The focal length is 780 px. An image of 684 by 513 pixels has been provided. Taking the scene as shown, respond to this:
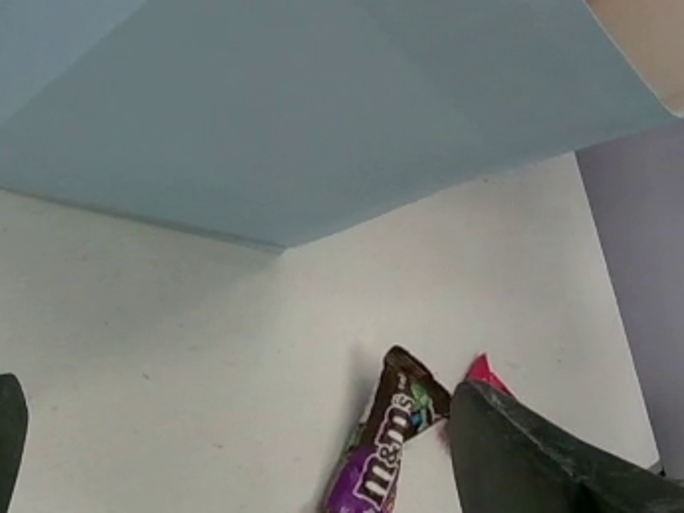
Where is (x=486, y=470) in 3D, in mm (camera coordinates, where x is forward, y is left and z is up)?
(126, -23, -34)

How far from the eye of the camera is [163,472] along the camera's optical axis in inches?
15.12

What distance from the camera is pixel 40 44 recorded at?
291 mm

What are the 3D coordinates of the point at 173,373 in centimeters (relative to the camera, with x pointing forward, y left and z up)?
(40.4, 8.9, -6.2)

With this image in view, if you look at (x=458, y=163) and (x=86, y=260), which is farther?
(x=86, y=260)

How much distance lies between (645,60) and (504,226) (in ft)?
1.237

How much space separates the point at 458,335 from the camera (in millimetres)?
608

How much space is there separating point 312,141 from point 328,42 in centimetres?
7.1

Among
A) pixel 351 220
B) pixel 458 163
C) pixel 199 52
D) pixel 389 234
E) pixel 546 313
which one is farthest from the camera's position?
pixel 546 313

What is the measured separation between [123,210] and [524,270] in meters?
0.415

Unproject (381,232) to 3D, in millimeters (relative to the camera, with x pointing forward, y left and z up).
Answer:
(570, -28, 16)

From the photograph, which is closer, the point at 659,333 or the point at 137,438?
the point at 137,438

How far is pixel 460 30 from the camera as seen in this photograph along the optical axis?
0.240 m

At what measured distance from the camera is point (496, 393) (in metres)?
0.132

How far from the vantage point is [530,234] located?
733mm

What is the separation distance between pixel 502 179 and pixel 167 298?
397 millimetres

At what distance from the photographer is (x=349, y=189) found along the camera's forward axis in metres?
0.379

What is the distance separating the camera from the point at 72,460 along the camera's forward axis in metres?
0.349

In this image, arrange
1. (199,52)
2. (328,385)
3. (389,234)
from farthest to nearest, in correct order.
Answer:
1. (389,234)
2. (328,385)
3. (199,52)

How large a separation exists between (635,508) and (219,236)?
0.379 metres

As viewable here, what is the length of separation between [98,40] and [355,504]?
0.992 ft

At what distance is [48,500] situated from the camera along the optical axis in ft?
1.102

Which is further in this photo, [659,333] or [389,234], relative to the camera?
[659,333]
